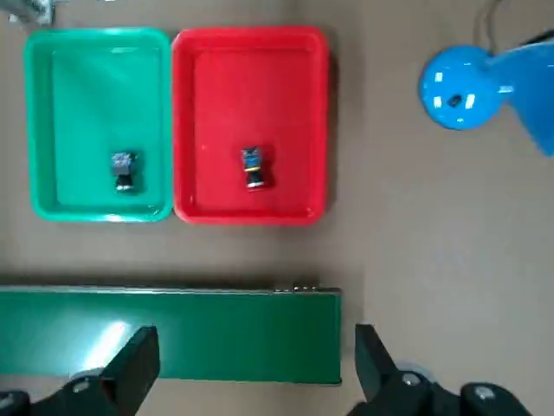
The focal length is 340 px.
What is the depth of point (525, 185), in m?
0.580
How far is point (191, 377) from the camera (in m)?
0.563
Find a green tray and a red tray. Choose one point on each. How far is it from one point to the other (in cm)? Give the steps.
Green tray: at (97, 82), depth ≈ 60.6 cm
Red tray: at (251, 84), depth ≈ 59.1 cm
Gap in the image plane ≈ 28.3 cm
Depth gap = 60.6 − 59.1 = 1.5 cm
Distance = √(gap in the image plane² + depth gap²) = √(28.3² + 1.5²) = 28.3 cm
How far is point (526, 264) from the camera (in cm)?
58.9
